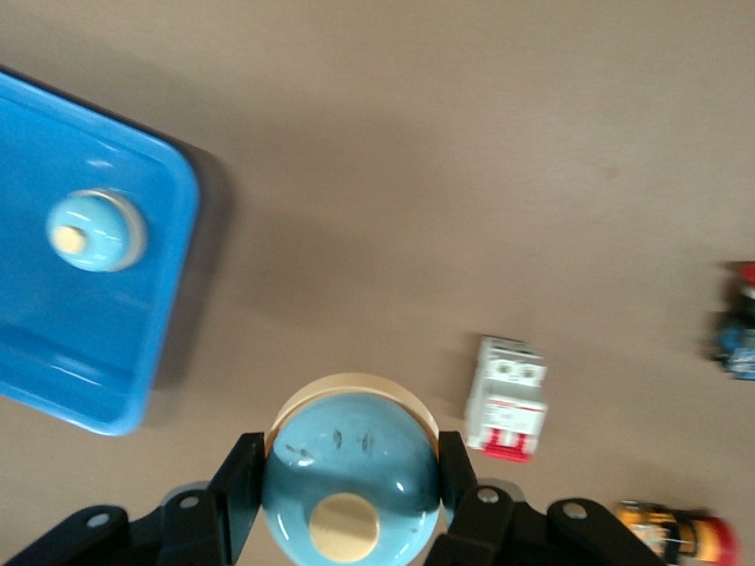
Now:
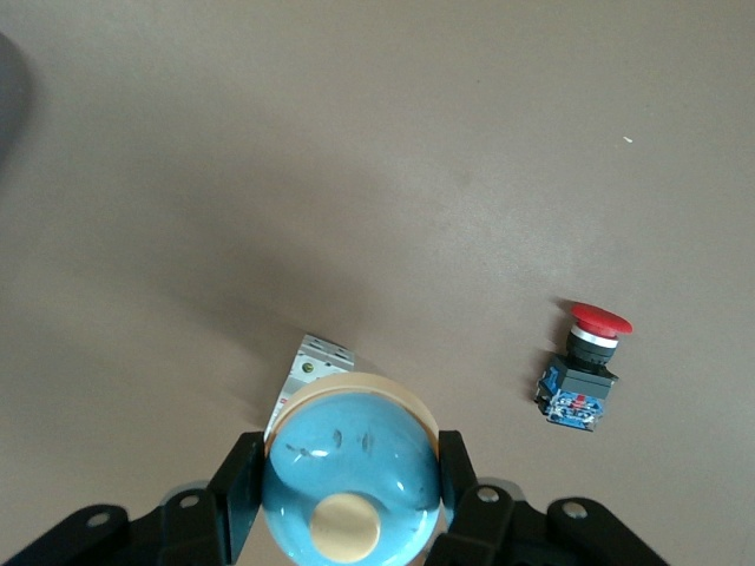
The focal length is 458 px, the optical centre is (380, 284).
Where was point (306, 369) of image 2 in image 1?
[504, 370]
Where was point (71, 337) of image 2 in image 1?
[296, 371]
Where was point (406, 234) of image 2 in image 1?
[563, 233]
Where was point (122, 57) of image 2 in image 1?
[294, 142]
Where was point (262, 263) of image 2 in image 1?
[439, 284]
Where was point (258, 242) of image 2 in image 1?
[433, 268]
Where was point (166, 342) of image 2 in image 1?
[371, 362]
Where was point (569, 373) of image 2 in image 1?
[748, 332]
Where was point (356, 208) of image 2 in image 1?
[514, 221]
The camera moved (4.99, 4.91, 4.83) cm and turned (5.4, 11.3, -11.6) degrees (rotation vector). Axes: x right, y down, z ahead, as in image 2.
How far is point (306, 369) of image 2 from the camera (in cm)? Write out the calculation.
Same point in image 1: (504, 370)
Lens distortion: small
Corrected for the turn = (504, 370) rotated by (-5.4, -11.3, 11.6) degrees = (389, 426)
Disparity in x = 389 - 306 = 83 px
Pixels from centre = 389 - 380 = 9 px
Depth = (focal length · move right - pixels from centre · move ahead) / disparity = (458 · 4.99 - 9 · 4.83) / 83 = (2285.42 - 43.47) / 83 = 2241.95 / 83 = 27.0 cm
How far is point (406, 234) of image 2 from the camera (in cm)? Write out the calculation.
Same point in image 1: (563, 233)
Lens distortion: small
Corrected for the turn = (563, 233) rotated by (-5.4, -11.3, 11.6) degrees = (467, 305)
Disparity in y = 305 - 234 = 71 px
Pixels from centre = 305 - 284 = 21 px
Depth = (focal length · move down - pixels from centre · move ahead) / disparity = (458 · 4.91 - 21 · 4.83) / 71 = (2248.78 - 101.43) / 71 = 2147.35 / 71 = 30.2 cm
